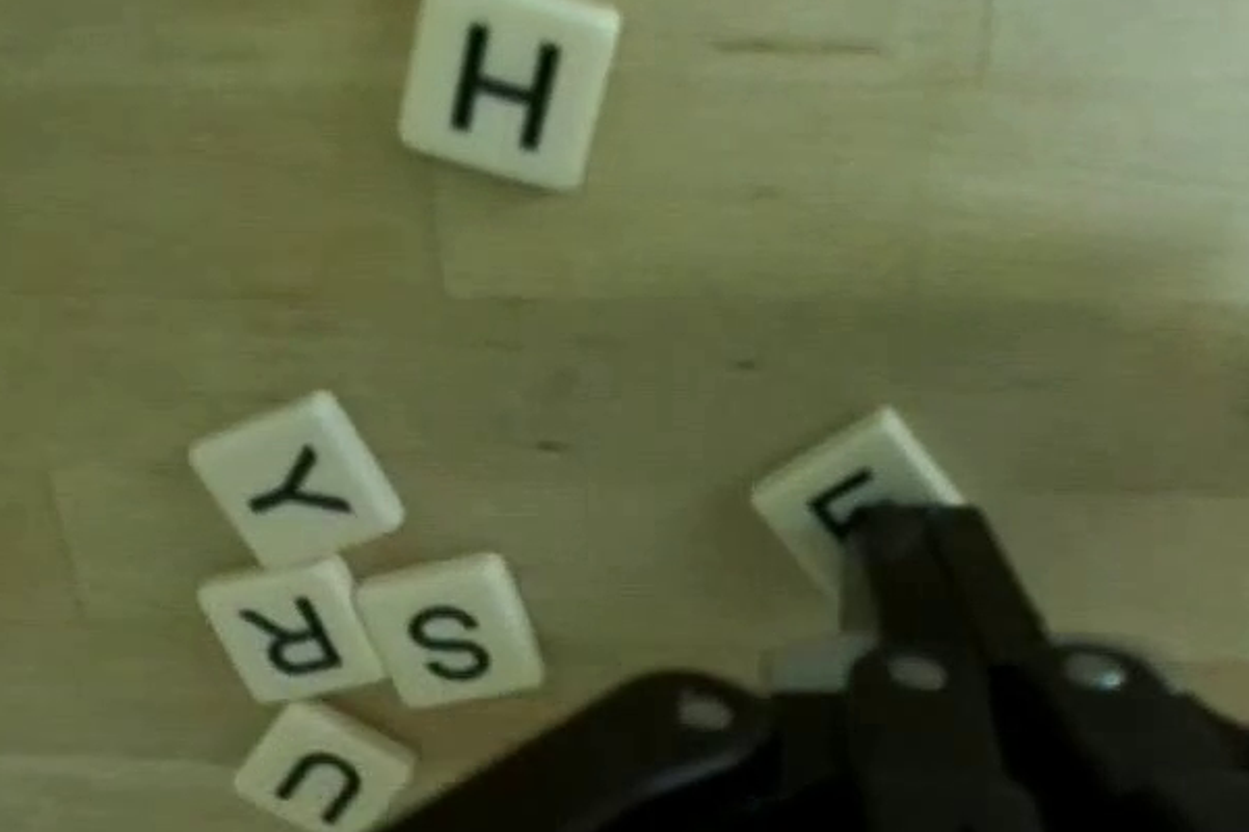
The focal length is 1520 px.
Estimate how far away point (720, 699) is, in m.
0.121
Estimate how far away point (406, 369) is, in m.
0.171
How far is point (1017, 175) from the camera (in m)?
0.153
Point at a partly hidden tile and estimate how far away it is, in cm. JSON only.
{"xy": [853, 489], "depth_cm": 17.3}
